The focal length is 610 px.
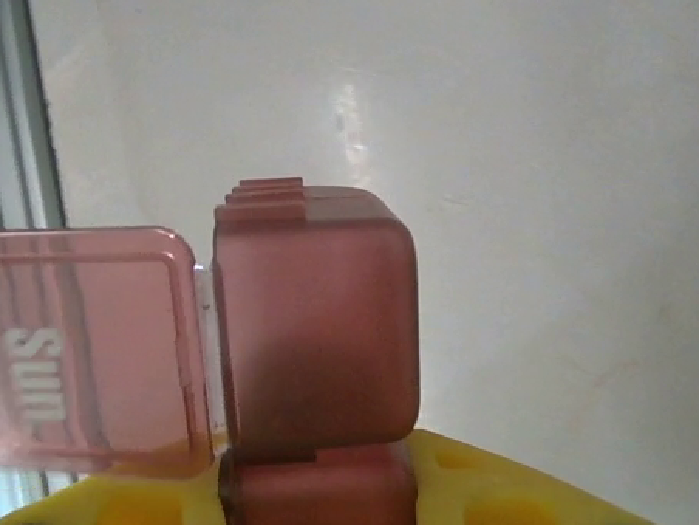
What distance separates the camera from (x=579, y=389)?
180mm

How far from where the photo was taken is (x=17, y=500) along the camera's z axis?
342mm

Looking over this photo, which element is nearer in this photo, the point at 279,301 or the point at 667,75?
the point at 279,301

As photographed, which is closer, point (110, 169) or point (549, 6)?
point (549, 6)

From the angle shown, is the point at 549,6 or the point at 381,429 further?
the point at 549,6

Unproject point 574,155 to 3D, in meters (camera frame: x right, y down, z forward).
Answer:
(0.064, -0.031, 0.175)

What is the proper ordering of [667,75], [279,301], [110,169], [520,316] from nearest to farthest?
[279,301] < [667,75] < [520,316] < [110,169]

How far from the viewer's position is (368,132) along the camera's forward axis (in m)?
0.209

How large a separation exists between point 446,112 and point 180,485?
0.152 metres

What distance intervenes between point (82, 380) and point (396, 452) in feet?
0.122

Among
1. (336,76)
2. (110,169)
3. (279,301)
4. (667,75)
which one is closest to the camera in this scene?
(279,301)

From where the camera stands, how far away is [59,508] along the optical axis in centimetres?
6.7

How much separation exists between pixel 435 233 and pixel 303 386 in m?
0.139

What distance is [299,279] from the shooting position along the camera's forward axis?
0.211 ft

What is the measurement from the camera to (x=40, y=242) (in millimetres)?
68

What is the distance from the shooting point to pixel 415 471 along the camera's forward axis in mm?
76

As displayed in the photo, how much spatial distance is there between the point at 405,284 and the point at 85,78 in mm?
275

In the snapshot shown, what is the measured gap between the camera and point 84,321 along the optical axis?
6.8 centimetres

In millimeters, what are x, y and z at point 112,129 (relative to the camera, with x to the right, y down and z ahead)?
(-112, -63, 279)

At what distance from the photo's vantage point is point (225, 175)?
0.244 meters

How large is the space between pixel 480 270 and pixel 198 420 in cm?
13.7

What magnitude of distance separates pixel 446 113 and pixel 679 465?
4.70 inches

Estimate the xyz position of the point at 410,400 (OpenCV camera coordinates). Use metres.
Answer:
(0.007, 0.015, 0.069)
